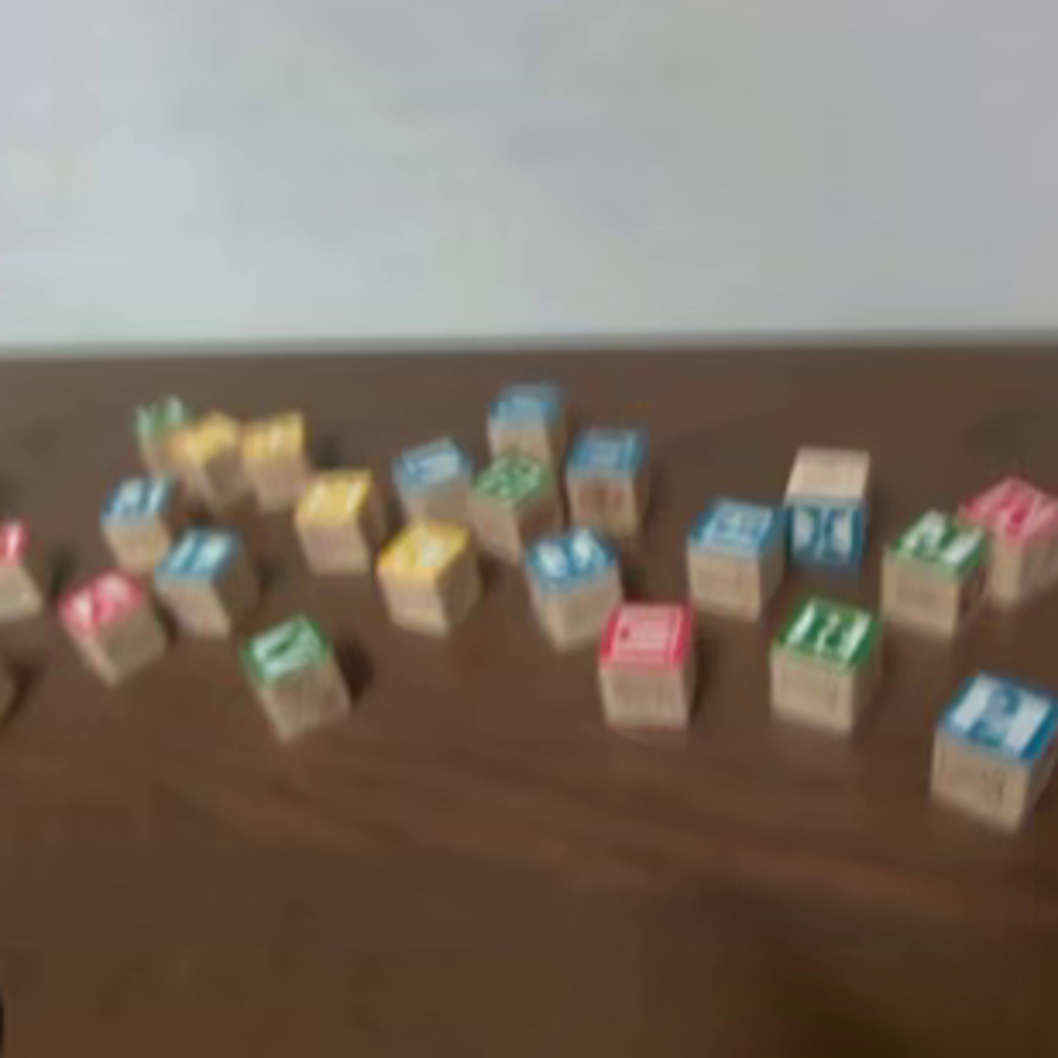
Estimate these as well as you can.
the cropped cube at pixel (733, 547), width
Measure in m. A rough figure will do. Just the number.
0.04
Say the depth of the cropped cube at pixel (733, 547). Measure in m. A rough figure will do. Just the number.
0.42
